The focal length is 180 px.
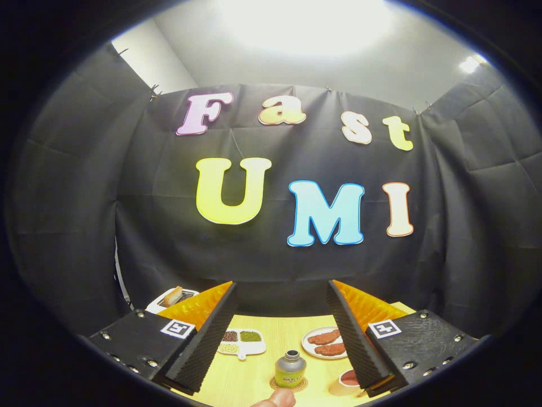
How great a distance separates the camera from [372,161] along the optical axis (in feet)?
2.427

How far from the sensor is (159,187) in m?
0.665

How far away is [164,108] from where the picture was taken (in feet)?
2.426

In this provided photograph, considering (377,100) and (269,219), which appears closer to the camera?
(269,219)

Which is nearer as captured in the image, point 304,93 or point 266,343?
point 266,343

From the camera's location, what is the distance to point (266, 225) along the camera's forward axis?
0.660 m

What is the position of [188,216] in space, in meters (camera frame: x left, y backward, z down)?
(0.314, -0.652, 0.052)

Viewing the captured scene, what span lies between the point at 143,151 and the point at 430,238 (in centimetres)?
151.3

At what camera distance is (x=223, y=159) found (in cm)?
69.5

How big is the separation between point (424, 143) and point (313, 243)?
40.09 inches

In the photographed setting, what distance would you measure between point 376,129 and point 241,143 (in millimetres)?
689

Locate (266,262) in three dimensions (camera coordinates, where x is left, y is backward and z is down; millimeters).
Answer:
(20, -640, 244)

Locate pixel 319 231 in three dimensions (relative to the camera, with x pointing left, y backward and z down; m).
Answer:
(-0.178, -0.660, 0.118)

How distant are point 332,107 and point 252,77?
1368mm

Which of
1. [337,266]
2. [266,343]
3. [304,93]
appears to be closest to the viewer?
[266,343]

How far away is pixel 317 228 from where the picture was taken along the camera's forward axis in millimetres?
662

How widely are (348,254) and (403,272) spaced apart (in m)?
0.356

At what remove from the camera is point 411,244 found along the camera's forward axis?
68.0cm

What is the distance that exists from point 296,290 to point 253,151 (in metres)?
0.643

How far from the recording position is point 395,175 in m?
0.737

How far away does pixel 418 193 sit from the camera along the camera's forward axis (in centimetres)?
73.1

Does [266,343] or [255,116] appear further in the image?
[255,116]

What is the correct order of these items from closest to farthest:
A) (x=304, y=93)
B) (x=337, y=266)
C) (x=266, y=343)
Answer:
1. (x=266, y=343)
2. (x=337, y=266)
3. (x=304, y=93)
